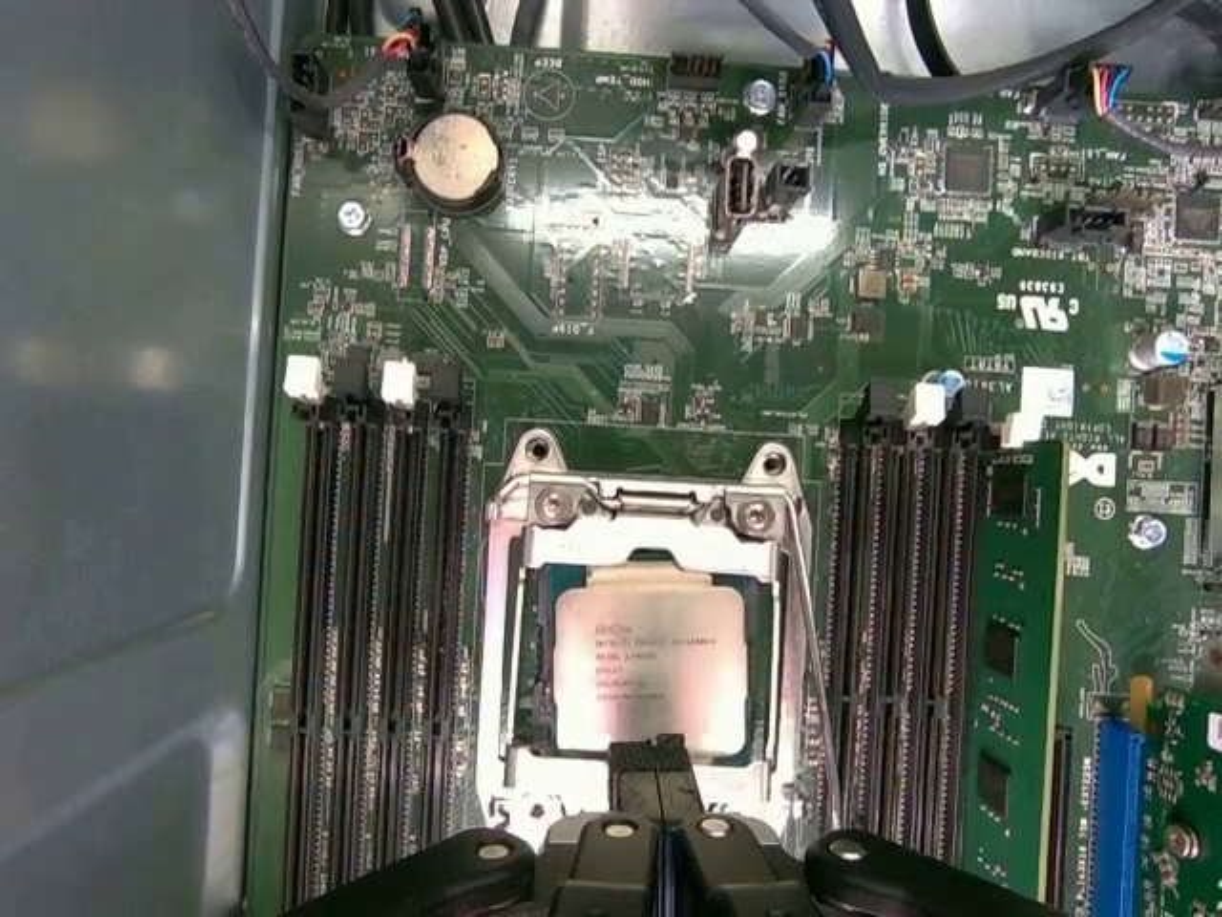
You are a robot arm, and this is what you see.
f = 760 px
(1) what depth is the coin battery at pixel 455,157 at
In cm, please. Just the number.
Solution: 17.3
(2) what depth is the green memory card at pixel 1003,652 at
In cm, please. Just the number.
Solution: 16.3
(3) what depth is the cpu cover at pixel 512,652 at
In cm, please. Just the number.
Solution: 17.4
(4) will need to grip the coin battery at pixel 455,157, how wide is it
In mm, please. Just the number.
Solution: 22
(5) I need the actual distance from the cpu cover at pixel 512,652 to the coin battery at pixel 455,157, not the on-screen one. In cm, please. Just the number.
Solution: 11.4
